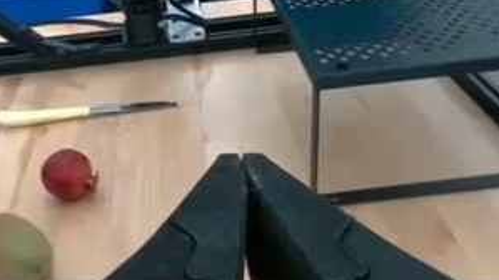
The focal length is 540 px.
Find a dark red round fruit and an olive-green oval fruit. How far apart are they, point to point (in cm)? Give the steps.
Dark red round fruit: pixel (70, 179), depth ≈ 49.8 cm
Olive-green oval fruit: pixel (14, 254), depth ≈ 41.1 cm
Gap across the image ≈ 4.9 cm
Depth gap = 49.8 − 41.1 = 8.7 cm
Straight-line distance = √(gap across the image² + depth gap²) = √(4.9² + 8.7²) = 10.0 cm
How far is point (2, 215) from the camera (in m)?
0.436
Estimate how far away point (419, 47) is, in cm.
42.9
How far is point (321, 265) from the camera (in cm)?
6.2
